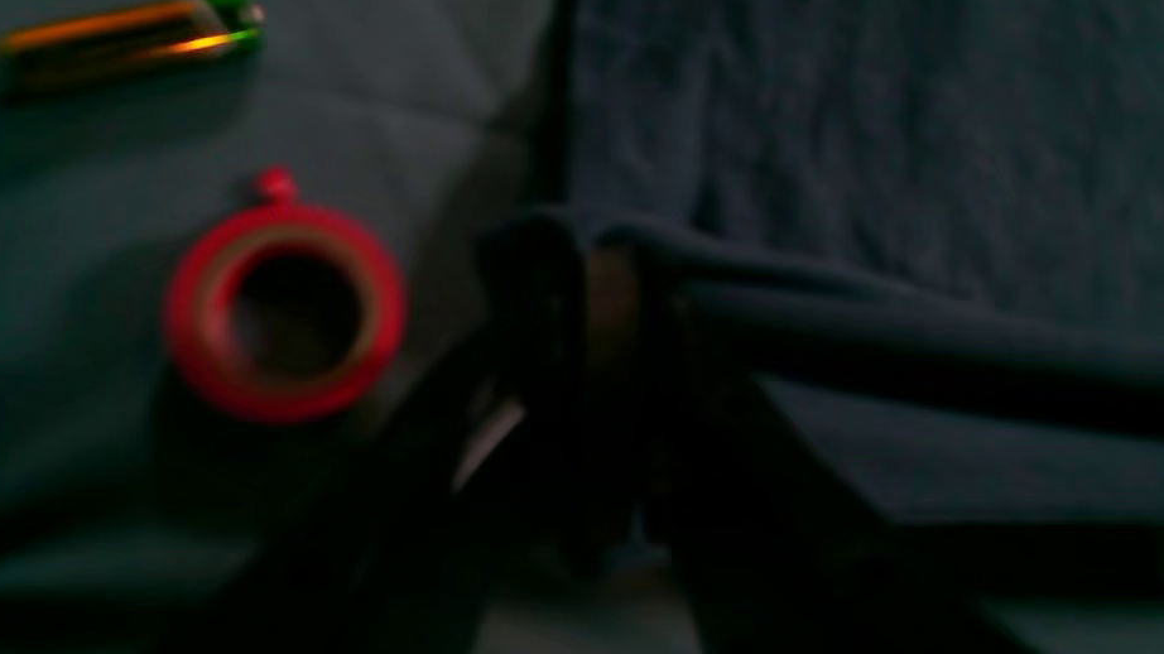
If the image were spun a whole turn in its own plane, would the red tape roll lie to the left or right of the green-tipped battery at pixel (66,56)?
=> Right.
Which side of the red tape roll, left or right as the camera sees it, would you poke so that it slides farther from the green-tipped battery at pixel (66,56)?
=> Left.
